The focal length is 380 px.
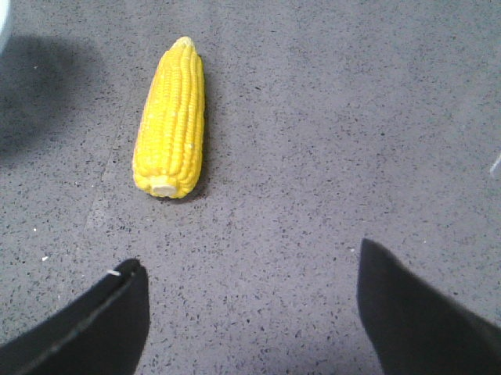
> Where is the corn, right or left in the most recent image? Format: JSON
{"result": "left"}
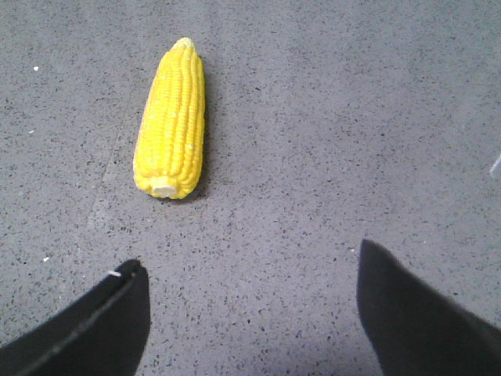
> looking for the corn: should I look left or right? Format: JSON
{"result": "left"}
